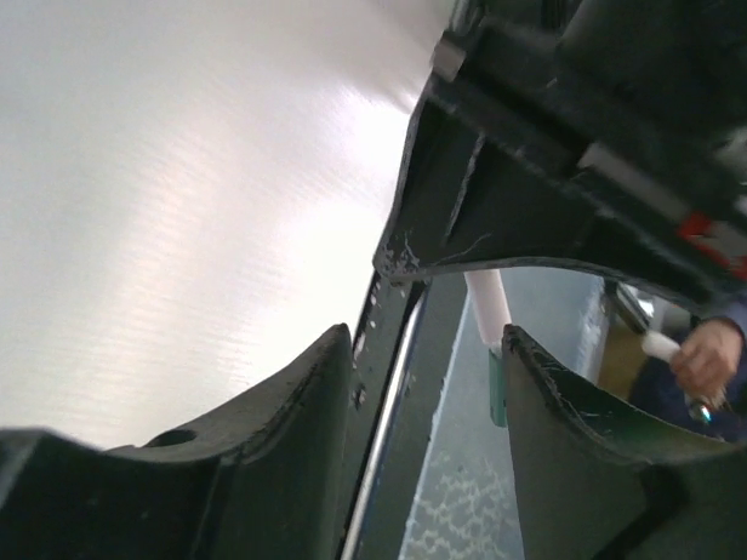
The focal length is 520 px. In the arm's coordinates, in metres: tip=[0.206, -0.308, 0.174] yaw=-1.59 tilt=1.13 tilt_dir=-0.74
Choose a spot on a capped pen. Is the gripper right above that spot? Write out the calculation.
Capped pen: at (486, 308)
Spot straight below the gripper: (144, 282)
Error right in the image ≈ 0.046 m
Error up in the image ≈ -0.001 m
Image right, in the arm's axes = (cos(yaw), sin(yaw)) = (cos(-1.59), sin(-1.59)) = (-0.019, -1.000)
Image up, in the arm's axes = (-sin(yaw), cos(yaw)) = (1.000, -0.019)
Move = error right × image right + error up × image up = 0.046 × (-0.019, -1.000) + (-0.001) × (1.000, -0.019) = (-0.002, -0.046) m
Target = tip + move = (0.206, -0.308) + (-0.002, -0.046) = (0.204, -0.354) m
Distance to move = √((-0.002)² + (-0.046)²) = 0.046 m
Lined up (within 0.02 m)? 0.046 ≥ 0.02, so no
